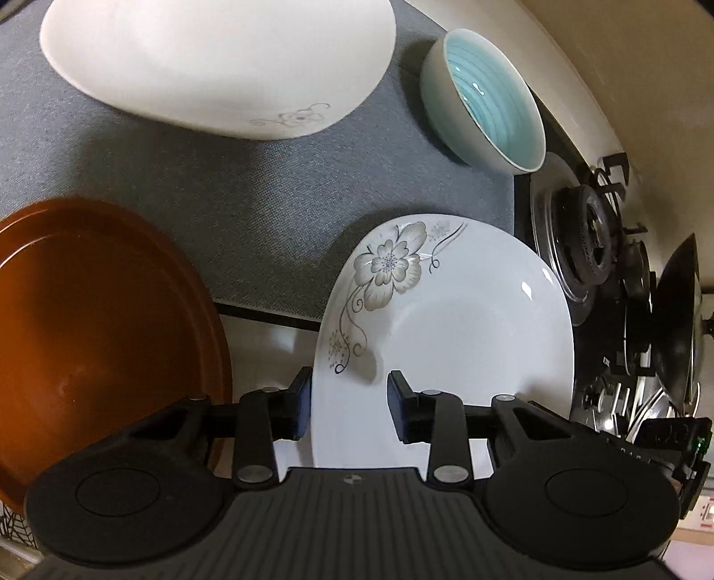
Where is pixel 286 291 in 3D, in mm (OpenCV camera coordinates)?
(-33, -3, 156)

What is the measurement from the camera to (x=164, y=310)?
0.12 m

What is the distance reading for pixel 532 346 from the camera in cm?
21.9

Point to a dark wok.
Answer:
[678, 321]

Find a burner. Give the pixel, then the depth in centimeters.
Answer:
(585, 241), 28.3 centimeters

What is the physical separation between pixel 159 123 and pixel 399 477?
0.17 m

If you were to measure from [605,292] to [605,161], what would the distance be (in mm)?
254

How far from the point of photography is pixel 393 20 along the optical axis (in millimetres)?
163

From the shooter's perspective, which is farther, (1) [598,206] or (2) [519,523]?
(1) [598,206]

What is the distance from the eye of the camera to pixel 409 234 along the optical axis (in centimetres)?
16.9

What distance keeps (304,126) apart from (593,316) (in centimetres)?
43.3

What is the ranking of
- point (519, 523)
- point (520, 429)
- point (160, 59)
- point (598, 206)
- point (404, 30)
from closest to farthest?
point (519, 523)
point (520, 429)
point (160, 59)
point (404, 30)
point (598, 206)

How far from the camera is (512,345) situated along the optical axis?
0.22 metres

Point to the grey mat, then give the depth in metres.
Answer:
(268, 214), 0.151 metres

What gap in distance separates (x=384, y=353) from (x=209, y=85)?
0.16 meters

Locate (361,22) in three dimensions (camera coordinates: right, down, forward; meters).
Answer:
(0.004, -0.180, 0.163)

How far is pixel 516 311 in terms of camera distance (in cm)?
21.5

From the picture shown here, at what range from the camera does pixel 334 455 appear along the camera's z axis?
0.462ft

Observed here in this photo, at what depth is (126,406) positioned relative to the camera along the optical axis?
110 millimetres

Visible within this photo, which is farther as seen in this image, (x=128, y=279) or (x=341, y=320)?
(x=341, y=320)

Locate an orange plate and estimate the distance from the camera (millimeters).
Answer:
(98,330), 106 millimeters
